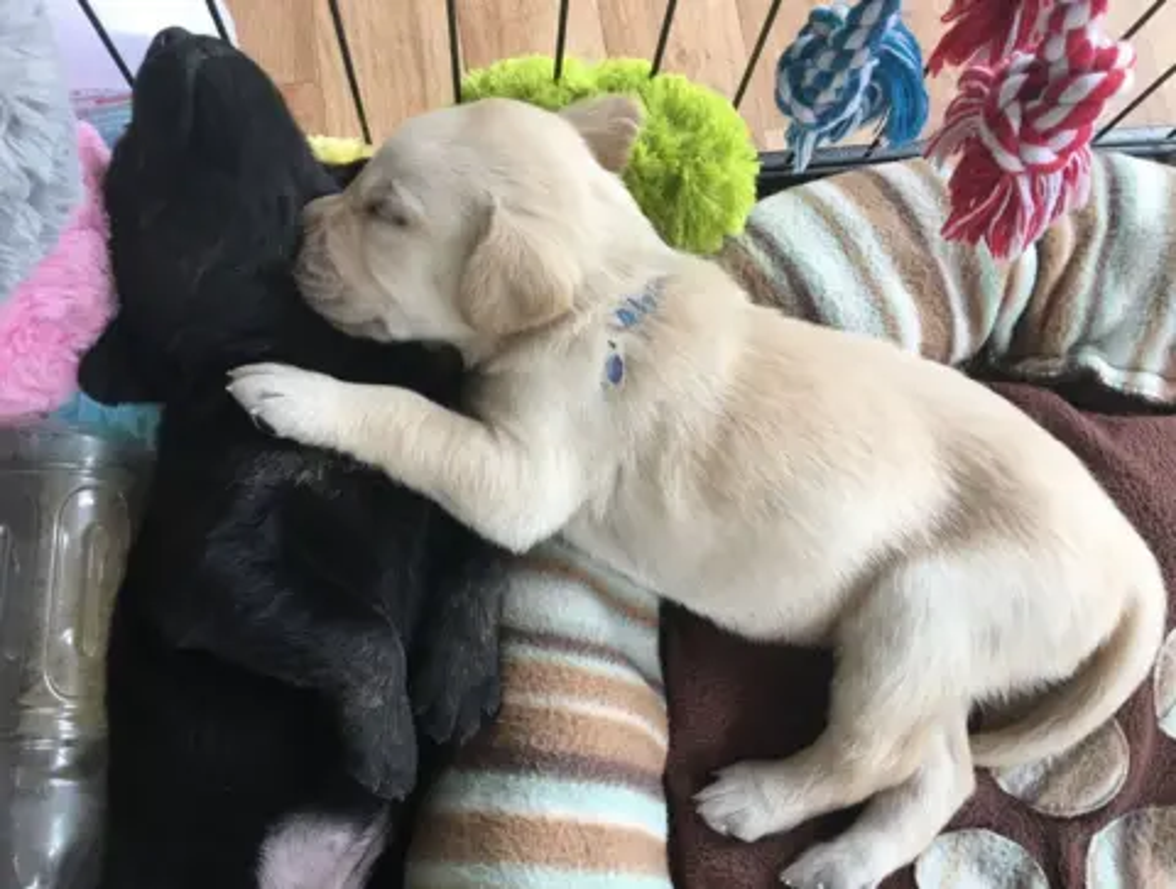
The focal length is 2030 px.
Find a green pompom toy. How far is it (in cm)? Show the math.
Location: (670, 143)
Edges: (505, 60), (753, 204)
Size in the image = sqrt((753 - 505)^2 + (204 - 60)^2) = 287 px
Actual size: about 10.0 cm
Distance = focal length * actual size / size in the image = 2030 * 10.0 / 287 = 70.7 cm
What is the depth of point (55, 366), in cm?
58.8
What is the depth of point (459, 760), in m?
0.647
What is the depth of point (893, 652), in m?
0.629
